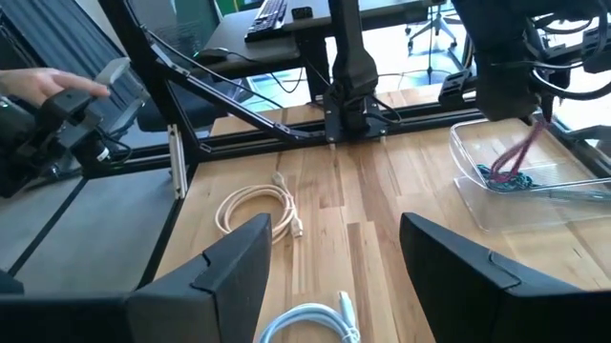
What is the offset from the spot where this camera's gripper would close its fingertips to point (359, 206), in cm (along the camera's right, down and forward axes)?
(7.3, 3.9, 42.9)

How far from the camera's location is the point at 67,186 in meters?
2.329

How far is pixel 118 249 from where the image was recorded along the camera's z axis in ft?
5.670

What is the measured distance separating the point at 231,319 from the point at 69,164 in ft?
10.497

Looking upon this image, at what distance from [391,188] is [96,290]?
5.517ft

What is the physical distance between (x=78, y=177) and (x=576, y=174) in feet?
9.629

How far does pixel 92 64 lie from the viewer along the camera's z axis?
8.270ft

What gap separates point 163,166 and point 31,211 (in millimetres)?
2209

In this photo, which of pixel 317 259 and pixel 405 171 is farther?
pixel 405 171

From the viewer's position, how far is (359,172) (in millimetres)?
601

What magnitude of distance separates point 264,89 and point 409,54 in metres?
2.468

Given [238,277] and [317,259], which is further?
[317,259]

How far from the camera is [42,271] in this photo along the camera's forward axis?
171.6 cm

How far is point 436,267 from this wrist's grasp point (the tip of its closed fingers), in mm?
36

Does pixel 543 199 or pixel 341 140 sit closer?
pixel 543 199

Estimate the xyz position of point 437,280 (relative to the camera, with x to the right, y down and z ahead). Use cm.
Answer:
(3.3, 2.8, 8.1)

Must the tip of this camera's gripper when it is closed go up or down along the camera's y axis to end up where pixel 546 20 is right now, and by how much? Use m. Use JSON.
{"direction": "up", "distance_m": 0.171}

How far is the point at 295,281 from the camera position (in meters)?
0.453

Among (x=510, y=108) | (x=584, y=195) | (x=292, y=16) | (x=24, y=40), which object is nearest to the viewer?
(x=510, y=108)

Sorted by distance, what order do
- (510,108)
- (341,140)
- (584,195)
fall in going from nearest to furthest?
1. (510,108)
2. (584,195)
3. (341,140)

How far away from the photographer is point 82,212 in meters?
2.045

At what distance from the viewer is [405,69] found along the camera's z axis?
2838 millimetres

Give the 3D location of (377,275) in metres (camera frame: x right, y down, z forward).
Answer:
(0.094, 0.146, 0.438)

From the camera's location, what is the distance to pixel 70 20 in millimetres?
2389

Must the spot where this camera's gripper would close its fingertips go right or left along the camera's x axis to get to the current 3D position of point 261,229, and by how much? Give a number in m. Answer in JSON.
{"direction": "left", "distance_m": 0.025}

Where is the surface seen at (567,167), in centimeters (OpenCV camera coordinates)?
(43.5, -1.0, 52.0)

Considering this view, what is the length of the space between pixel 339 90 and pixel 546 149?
1.298ft
